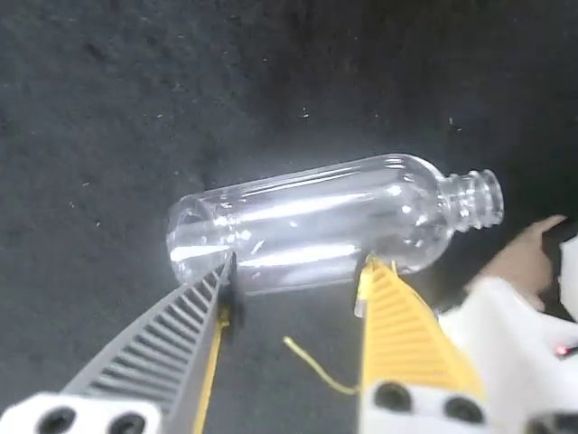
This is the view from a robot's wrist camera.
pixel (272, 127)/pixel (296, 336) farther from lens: pixel (296, 336)
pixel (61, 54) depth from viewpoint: 178 mm
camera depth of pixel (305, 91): 163 mm
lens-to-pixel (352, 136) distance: 165 mm
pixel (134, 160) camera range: 185 mm
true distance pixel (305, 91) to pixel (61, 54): 108 mm
